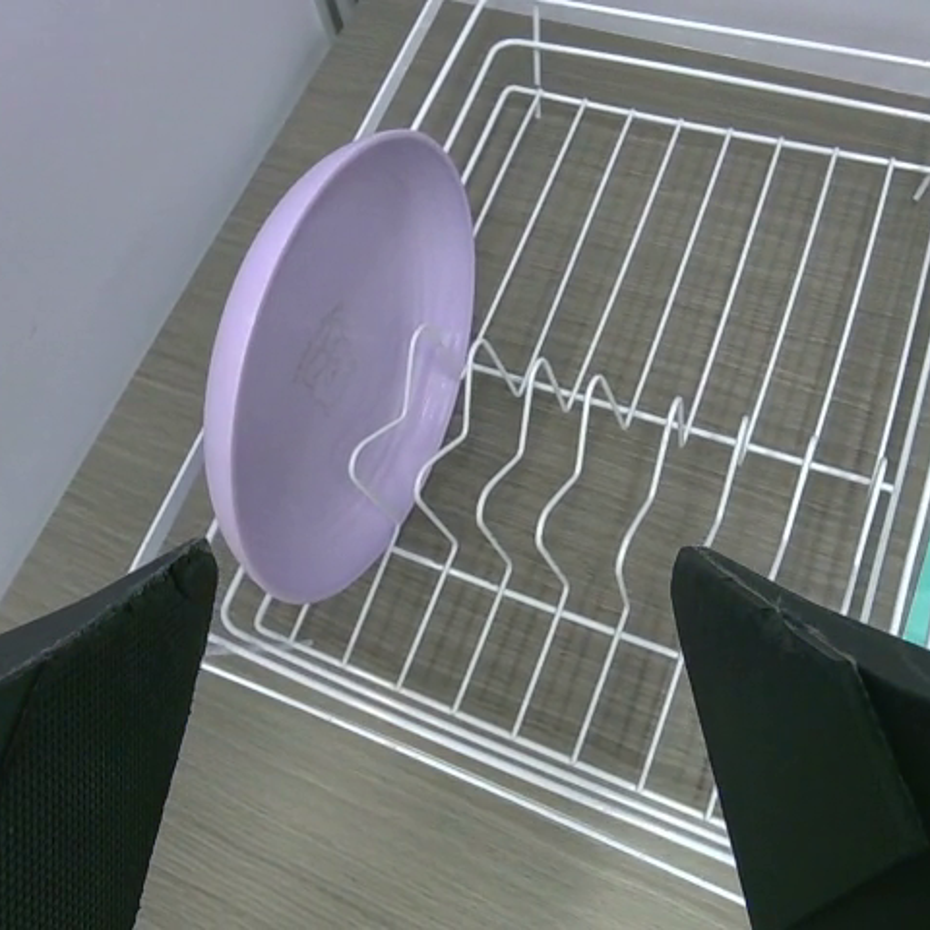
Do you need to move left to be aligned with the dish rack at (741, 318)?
No.
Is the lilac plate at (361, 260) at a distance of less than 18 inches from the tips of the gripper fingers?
Yes.
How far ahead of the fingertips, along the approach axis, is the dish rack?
9.9 inches.
